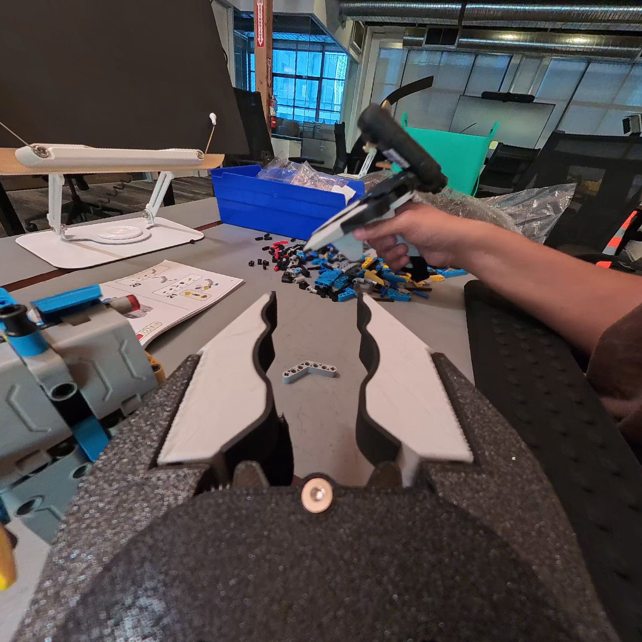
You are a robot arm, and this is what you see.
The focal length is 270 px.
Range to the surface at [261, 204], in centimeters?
54
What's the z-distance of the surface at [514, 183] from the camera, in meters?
2.82
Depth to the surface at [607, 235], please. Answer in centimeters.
98
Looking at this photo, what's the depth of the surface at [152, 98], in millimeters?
367
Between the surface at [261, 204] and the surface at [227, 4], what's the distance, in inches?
242
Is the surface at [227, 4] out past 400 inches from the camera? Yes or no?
No
